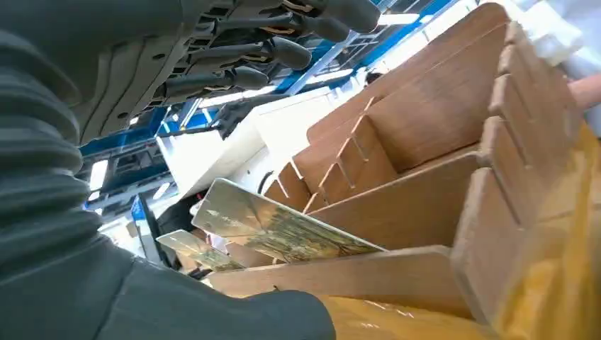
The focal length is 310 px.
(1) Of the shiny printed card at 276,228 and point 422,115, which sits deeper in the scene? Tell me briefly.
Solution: Point 422,115 is the more distant one.
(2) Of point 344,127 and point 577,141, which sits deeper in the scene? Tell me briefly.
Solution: Point 344,127 is the more distant one.
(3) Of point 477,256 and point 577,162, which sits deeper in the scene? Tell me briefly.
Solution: Point 577,162 is the more distant one.
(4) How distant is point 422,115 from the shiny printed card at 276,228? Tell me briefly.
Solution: I'd say 14.1 centimeters.
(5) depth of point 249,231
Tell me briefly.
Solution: I'd say 10.8 centimeters.
